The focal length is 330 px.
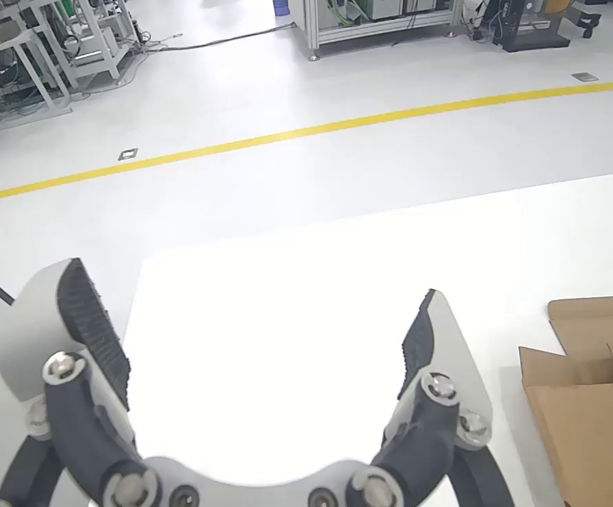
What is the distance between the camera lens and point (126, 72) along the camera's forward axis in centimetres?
322.9

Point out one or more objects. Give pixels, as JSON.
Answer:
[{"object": "carton", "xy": [612, 428]}]

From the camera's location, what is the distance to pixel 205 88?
2662 mm

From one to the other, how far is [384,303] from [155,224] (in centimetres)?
146.0

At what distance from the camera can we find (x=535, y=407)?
0.26m

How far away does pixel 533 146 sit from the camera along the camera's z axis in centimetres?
171.3

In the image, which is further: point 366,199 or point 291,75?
point 291,75

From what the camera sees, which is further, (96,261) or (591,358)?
(96,261)

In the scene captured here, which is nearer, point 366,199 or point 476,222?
point 476,222

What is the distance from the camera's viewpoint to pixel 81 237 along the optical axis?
5.071 feet

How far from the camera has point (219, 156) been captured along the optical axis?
191.8cm

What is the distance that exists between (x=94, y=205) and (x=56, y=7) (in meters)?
2.79

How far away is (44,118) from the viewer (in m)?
2.73

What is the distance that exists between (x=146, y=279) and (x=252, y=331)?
17.9cm

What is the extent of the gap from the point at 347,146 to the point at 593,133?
47.03 inches

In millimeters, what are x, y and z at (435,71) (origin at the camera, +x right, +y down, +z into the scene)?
(859, -1218, 2373)

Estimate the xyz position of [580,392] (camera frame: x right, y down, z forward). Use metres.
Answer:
(0.209, 0.105, 0.261)

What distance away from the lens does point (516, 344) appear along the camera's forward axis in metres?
0.34
